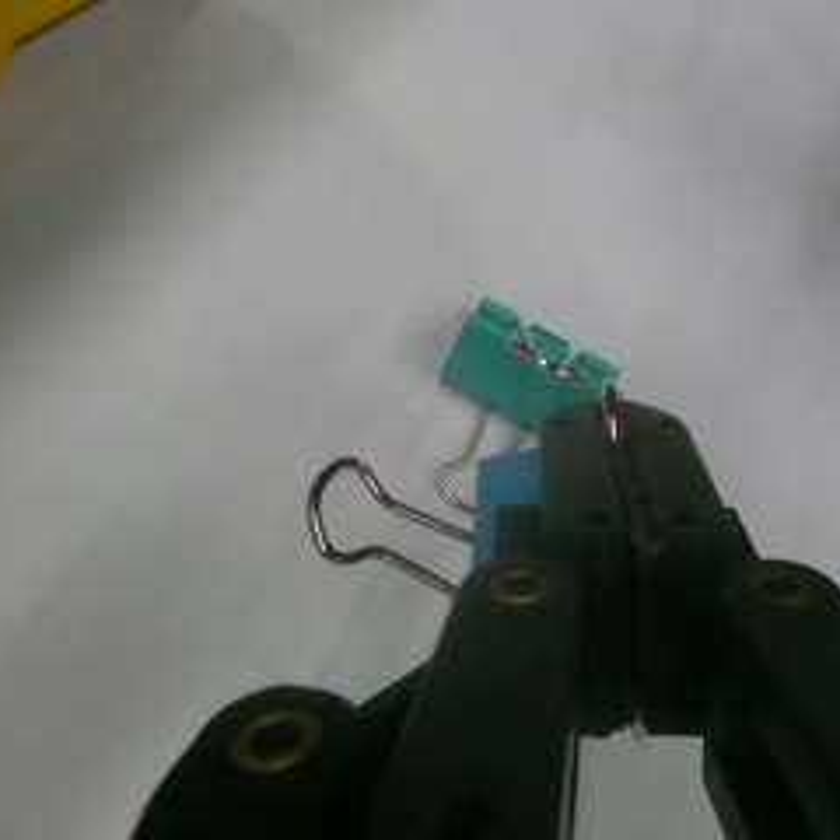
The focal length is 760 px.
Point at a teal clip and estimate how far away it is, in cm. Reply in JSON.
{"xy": [512, 369], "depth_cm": 18.5}
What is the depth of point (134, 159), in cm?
19.0
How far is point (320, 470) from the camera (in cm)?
17.0
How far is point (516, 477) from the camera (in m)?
0.114
